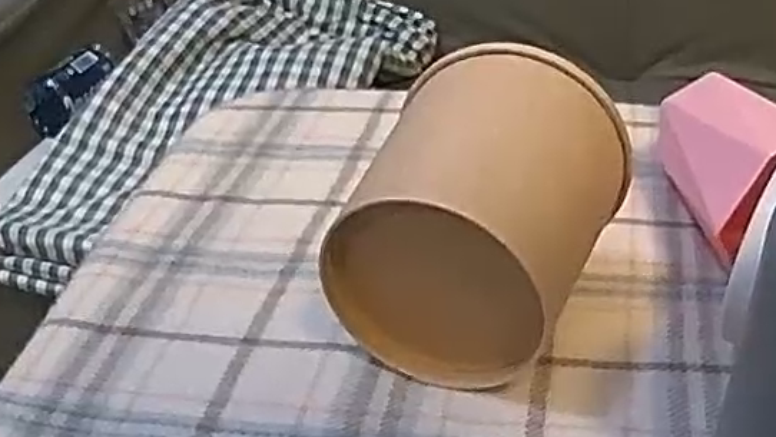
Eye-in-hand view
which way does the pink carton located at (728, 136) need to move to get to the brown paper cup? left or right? left
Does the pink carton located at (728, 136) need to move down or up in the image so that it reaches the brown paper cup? down
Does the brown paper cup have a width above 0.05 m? yes
